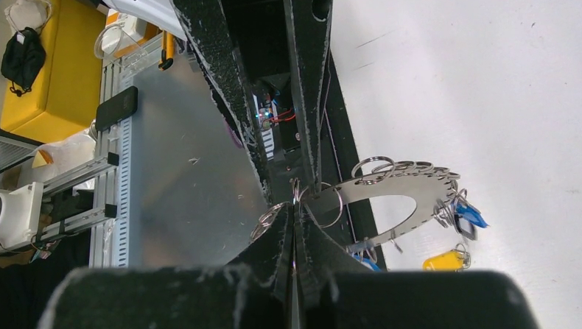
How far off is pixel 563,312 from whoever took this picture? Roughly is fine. 33cm
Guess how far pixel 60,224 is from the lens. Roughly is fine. 74cm
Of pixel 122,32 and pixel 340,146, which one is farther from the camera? Pixel 122,32
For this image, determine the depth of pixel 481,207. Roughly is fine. 39cm
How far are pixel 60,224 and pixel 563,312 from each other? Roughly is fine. 92cm
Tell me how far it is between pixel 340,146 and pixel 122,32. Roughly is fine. 104cm
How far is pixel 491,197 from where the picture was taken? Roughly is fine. 39cm
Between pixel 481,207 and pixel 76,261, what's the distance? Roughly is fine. 94cm
